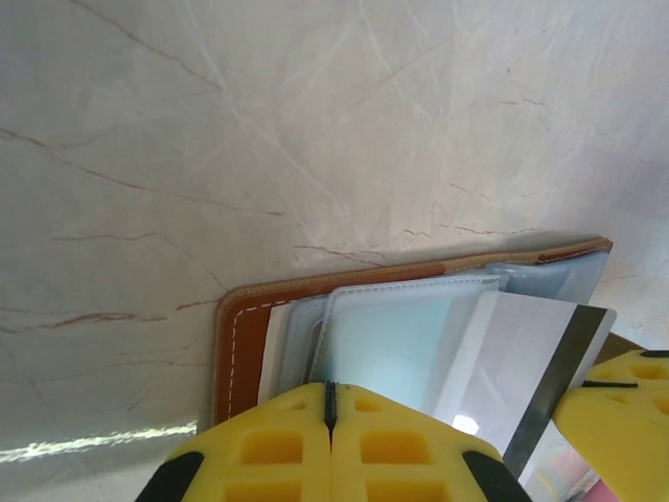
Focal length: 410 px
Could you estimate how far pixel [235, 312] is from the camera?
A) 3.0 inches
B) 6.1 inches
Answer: A
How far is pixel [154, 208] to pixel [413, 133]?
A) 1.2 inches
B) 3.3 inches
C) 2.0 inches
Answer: C
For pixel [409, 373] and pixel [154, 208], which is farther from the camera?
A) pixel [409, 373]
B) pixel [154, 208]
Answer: A
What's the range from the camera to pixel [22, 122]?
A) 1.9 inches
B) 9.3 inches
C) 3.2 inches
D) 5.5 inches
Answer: A
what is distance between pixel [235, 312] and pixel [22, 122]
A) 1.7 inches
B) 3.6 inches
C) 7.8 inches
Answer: A
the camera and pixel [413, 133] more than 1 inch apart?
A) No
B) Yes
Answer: B
